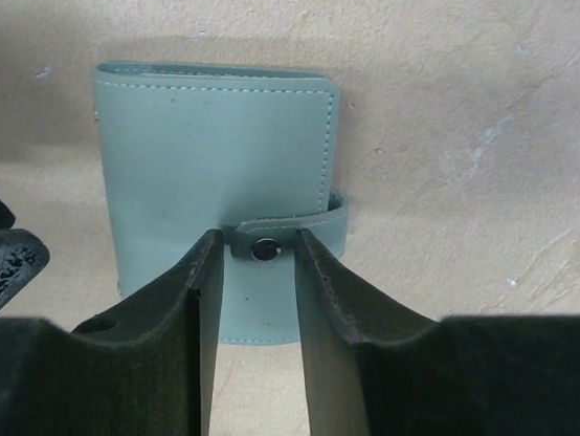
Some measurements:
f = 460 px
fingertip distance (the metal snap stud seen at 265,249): 0.007 metres
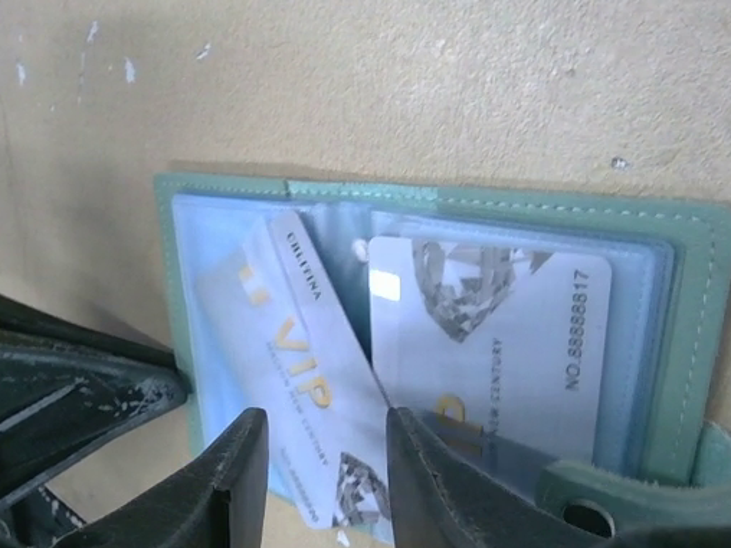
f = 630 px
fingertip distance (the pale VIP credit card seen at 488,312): 0.045 metres
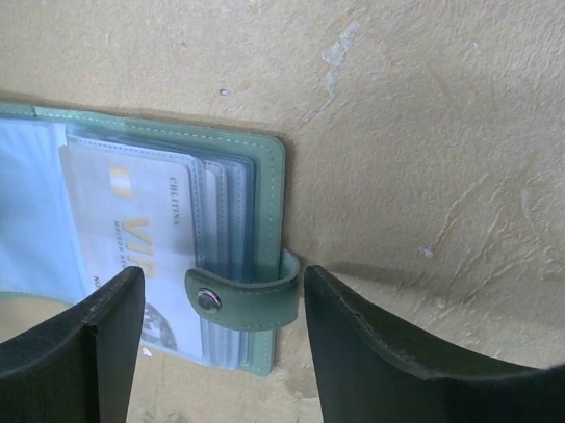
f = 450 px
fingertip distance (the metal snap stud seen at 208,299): 0.015 metres
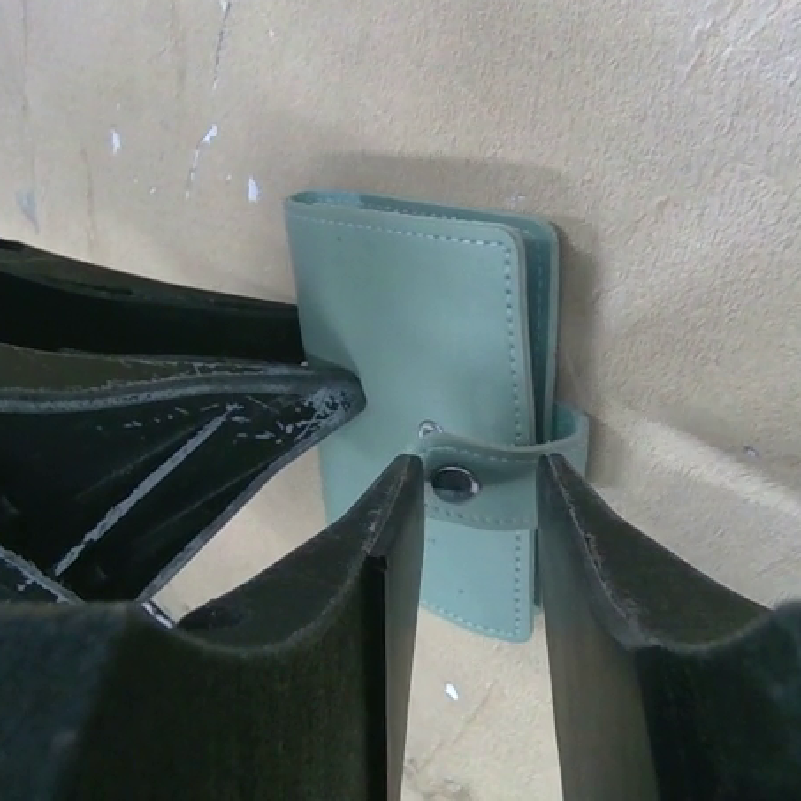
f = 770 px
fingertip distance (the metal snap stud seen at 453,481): 0.016 metres
